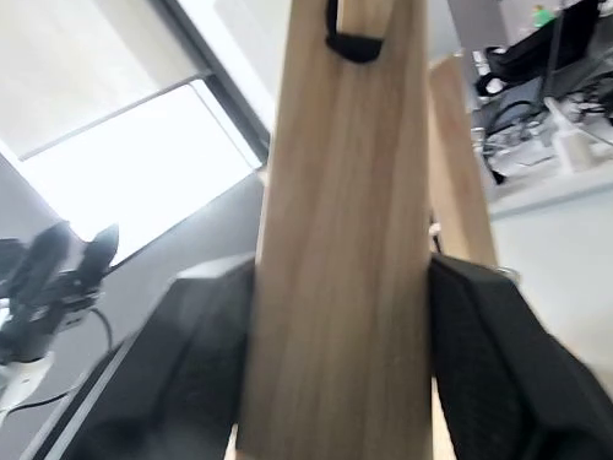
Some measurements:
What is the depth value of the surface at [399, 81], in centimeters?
Around 9.5 centimeters.
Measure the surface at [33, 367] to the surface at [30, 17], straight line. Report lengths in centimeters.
Around 196.9 centimeters.
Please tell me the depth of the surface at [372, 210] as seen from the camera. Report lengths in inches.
About 3.5 inches.
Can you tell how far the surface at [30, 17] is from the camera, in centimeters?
Close to 175.9 centimeters.
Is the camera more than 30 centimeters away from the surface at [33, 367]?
yes
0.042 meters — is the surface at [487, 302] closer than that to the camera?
no
